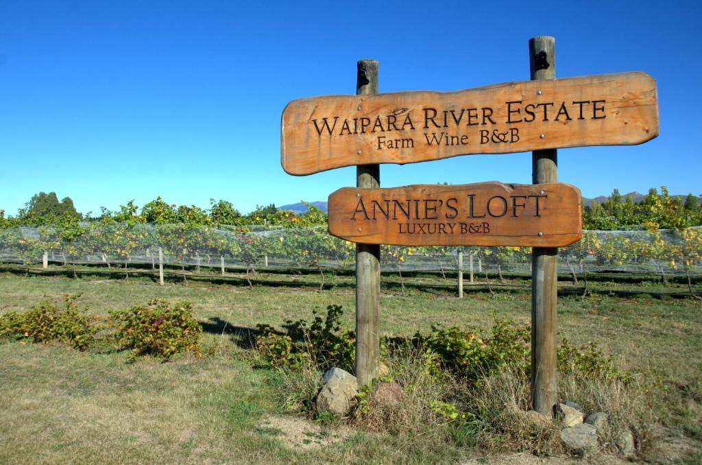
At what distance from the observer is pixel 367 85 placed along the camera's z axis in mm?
4703

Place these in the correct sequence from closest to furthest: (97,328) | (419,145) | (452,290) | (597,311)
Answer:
(419,145)
(97,328)
(597,311)
(452,290)

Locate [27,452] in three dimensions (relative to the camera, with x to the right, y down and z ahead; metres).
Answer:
(-2.23, 1.51, 3.64)

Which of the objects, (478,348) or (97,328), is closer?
(478,348)

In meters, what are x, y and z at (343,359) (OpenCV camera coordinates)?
(-0.07, 1.29, 5.35)

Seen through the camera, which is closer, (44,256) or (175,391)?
(175,391)

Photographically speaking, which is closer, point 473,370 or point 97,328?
point 473,370

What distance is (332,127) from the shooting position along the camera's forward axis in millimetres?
4707

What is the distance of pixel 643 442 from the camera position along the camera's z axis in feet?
12.3

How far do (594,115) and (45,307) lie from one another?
7.37 meters

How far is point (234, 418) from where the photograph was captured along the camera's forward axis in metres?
4.37

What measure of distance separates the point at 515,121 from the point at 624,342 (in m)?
5.13

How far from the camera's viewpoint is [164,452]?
12.2 ft

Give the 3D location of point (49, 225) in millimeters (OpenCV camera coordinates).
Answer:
(-12634, -273, 22188)

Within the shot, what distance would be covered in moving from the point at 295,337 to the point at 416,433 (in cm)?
354

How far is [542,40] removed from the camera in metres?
4.06

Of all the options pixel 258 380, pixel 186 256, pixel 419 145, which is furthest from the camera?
pixel 186 256

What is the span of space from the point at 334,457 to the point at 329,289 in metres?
11.7

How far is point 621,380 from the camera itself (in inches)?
181

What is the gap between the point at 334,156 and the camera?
4.70 meters

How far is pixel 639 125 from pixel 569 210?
768 mm

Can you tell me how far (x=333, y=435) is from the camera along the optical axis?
407cm

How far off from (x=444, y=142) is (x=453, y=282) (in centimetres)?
1240
